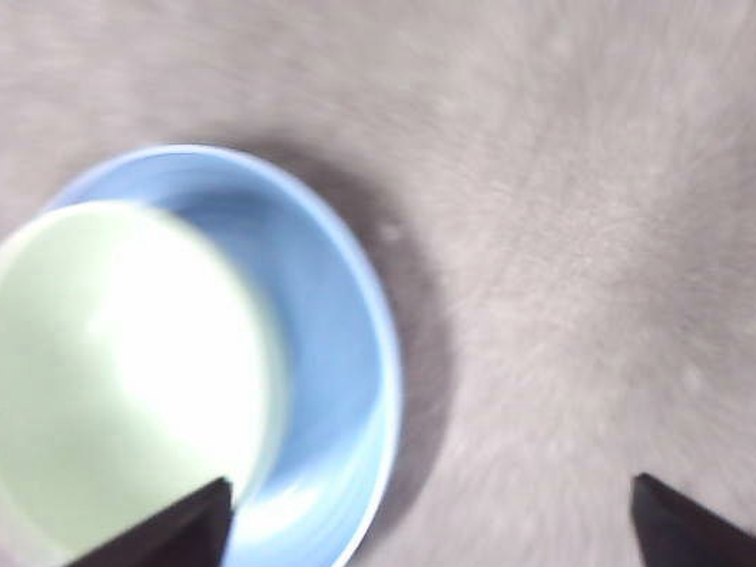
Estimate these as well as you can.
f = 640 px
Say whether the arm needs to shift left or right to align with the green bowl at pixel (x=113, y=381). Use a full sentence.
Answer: To reach the green bowl at pixel (x=113, y=381), the hand has to go left.
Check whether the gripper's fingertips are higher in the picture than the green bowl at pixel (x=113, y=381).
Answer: No.
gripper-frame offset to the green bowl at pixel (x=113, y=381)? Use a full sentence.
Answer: The TCP reaches the green bowl at pixel (x=113, y=381) after a tool-frame translation of 13.8 centimeters to the left, 4.6 centimeters down and 15.1 centimeters forward.
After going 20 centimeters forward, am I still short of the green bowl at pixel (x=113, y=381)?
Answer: No
